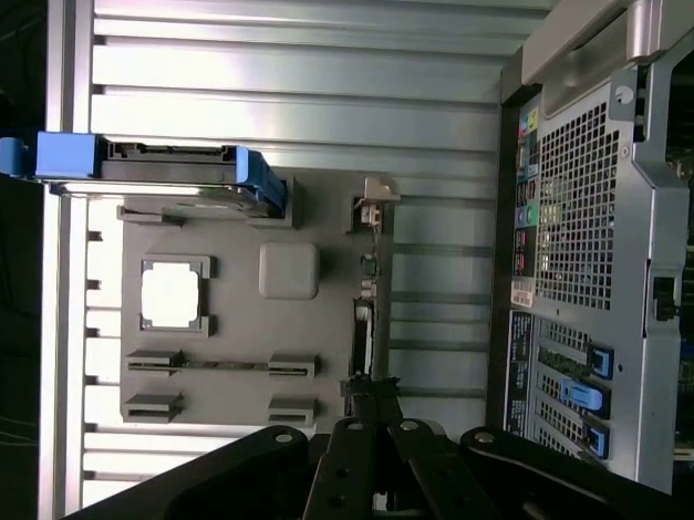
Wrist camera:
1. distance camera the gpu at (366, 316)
27.9cm
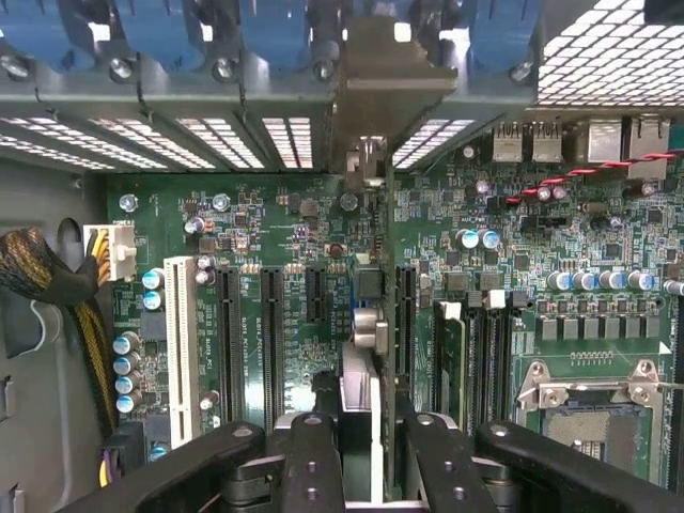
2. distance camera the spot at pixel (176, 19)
7.1cm
